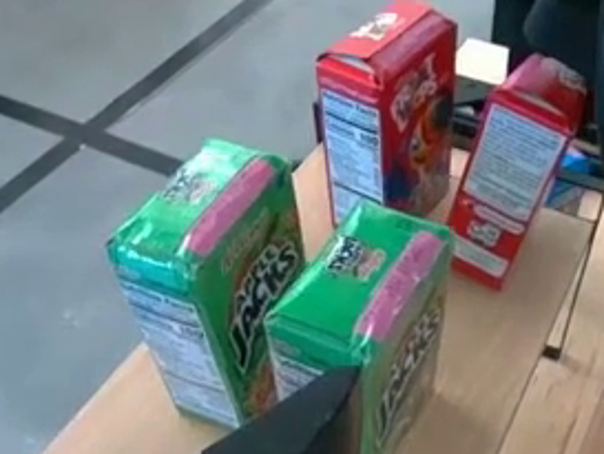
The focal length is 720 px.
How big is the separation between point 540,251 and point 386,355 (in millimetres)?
207

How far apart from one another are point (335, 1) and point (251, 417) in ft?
8.434

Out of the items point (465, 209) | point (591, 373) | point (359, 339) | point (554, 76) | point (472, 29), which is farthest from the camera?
point (472, 29)

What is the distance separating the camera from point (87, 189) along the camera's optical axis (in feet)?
6.807

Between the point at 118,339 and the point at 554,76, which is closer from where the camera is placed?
the point at 554,76

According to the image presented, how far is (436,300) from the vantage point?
0.953ft

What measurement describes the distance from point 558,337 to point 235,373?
1.070 feet

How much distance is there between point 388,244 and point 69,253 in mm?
1732

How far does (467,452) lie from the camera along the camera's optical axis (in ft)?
1.093

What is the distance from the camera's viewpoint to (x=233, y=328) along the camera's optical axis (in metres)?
0.310

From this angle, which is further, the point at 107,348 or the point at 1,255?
the point at 1,255

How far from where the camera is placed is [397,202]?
410mm

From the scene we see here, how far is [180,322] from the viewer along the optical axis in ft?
0.974

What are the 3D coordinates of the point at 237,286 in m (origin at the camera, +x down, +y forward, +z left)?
(0.025, 0.306, 0.025)

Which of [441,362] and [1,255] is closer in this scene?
[441,362]

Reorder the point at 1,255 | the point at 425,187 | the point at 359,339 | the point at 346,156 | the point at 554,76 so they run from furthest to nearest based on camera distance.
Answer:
the point at 1,255 > the point at 425,187 > the point at 346,156 > the point at 554,76 > the point at 359,339

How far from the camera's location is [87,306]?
1.768m

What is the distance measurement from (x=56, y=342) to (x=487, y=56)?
1232 millimetres

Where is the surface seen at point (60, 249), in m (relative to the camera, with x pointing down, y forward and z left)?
(0.059, 1.913, 0.574)

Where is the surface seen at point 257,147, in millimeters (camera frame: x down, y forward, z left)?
(-225, 2140, 113)

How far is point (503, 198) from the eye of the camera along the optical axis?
34.9 centimetres

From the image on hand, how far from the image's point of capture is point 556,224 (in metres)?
0.436

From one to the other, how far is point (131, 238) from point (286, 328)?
0.242 feet
